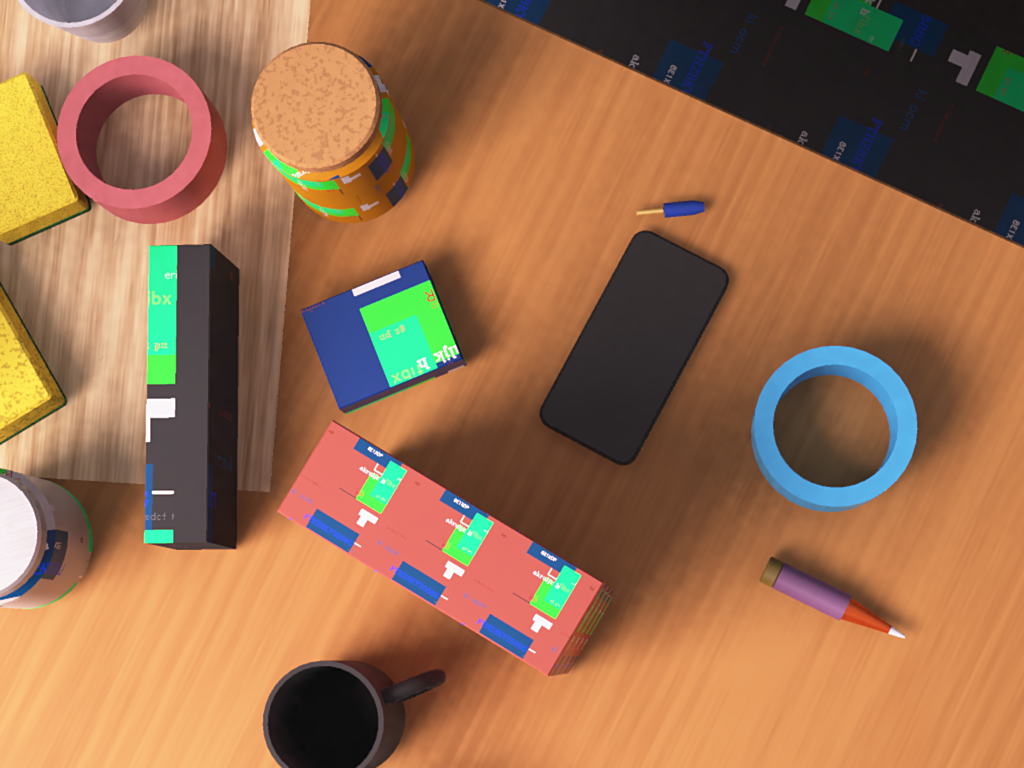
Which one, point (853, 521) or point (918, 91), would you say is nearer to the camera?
point (853, 521)

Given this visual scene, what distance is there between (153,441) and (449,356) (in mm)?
193

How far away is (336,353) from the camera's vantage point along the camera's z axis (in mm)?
1323

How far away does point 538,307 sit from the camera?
53.04 inches

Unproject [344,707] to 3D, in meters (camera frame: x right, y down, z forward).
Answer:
(-0.106, 0.205, 1.319)

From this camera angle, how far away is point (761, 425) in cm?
127.8

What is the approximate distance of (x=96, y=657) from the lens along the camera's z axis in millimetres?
1340

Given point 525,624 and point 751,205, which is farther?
point 751,205

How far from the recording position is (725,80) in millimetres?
2057

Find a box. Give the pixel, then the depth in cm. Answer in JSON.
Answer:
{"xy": [192, 398], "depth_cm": 126.9}

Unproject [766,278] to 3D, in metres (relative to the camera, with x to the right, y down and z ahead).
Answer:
(0.164, -0.068, 1.338)

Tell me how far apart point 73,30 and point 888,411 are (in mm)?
572

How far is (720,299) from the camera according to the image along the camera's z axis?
1.332 metres

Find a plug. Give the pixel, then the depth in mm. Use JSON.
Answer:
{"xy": [675, 209], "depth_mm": 1339}

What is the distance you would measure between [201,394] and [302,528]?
4.91 inches

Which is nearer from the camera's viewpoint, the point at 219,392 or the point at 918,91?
the point at 219,392

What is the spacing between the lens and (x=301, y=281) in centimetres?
136.2

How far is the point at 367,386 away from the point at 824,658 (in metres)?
0.335

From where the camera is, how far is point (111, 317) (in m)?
1.368
